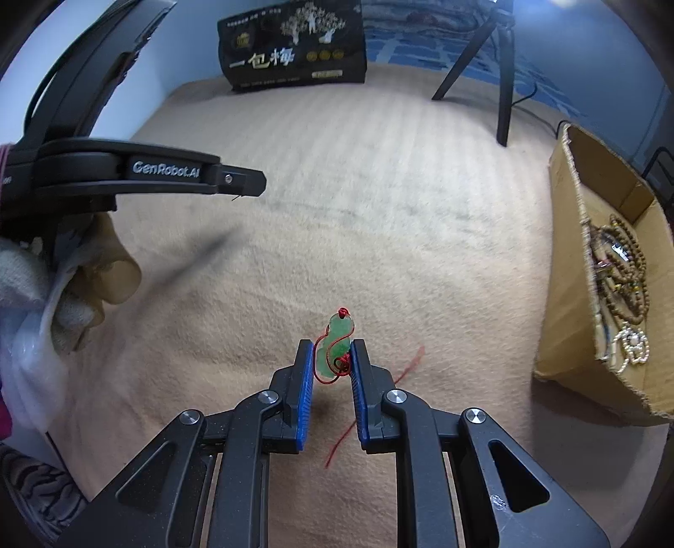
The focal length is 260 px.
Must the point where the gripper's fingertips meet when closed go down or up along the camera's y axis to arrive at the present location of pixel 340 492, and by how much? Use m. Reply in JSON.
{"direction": "down", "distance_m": 0.071}

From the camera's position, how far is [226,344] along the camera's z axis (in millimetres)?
144

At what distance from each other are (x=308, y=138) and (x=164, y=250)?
176mm

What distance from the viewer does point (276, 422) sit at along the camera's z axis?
7.1 centimetres

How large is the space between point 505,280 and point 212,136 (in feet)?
1.15

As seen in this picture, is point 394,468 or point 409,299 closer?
point 394,468

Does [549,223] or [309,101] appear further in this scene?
[309,101]

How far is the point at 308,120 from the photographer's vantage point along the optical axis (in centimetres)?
25.7

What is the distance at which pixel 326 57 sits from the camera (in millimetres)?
277

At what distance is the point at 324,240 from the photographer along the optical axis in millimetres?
171

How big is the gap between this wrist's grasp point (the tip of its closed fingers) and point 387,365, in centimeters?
2.9

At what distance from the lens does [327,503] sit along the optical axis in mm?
97

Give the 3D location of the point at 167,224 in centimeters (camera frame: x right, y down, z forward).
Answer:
(-15.1, -5.2, 20.1)

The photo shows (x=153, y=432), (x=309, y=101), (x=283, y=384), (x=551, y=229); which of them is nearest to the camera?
(x=283, y=384)

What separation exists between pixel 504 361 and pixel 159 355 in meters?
0.22

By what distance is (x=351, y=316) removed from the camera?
0.14 m

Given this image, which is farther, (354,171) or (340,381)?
(354,171)

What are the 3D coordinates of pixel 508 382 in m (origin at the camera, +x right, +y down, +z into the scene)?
(0.101, 0.058, 0.115)

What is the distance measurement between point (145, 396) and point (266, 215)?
16.0 cm

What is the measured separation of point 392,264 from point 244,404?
11.7 cm

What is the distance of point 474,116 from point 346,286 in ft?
0.97

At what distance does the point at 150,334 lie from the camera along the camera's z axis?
15.1 centimetres

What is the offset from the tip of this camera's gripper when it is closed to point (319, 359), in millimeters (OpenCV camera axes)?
(-7, 0, -13)

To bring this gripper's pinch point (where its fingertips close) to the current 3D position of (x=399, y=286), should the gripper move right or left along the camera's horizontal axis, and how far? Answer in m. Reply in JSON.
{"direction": "right", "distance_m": 0.039}

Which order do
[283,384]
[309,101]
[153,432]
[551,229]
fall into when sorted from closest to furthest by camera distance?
[283,384] < [153,432] < [551,229] < [309,101]

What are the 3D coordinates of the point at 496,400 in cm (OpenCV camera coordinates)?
(9.2, 6.7, 11.1)

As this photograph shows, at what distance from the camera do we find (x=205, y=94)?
378 mm
